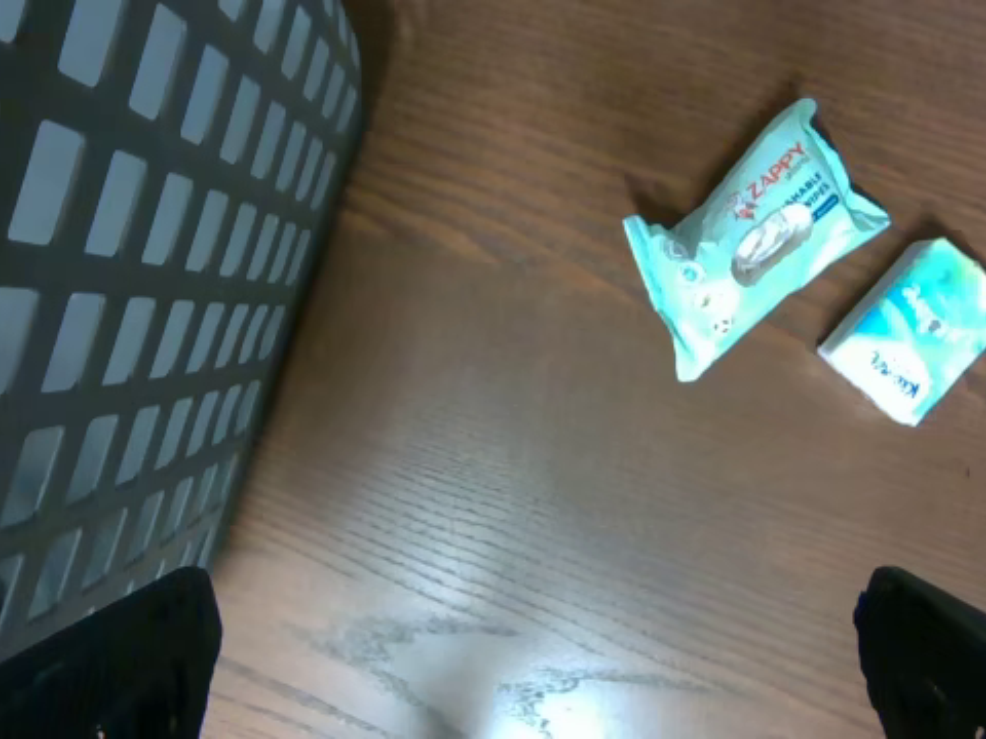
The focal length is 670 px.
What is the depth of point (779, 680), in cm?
34.1
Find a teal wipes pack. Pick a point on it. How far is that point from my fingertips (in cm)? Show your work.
Where the fingertips would meet: at (524, 606), depth ≈ 9.5 cm
Teal wipes pack: at (783, 218), depth ≈ 29.6 cm
Forward = object depth − fingertip depth = 29.6 − 9.5 = 20.1 cm
Right of the fingertips ≈ 11.3 cm
Down from the fingertips ≈ -10.1 cm
Distance = √(forward² + right² + down²) = √(20.1² + 11.3² + (-10.1)²) = 25.2 cm
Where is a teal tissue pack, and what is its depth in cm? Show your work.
Location: (917, 331)
Opposite edges: (862, 391), (977, 265)
Size in the image = √((977 − 862)² + (391 − 265)²) = 171 px
Actual size ≈ 7.6 cm
Distance = focal length × actual size / size in the image = 670 × 7.6 / 171 = 29.8 cm
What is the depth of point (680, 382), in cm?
34.0
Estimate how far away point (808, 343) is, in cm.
33.4
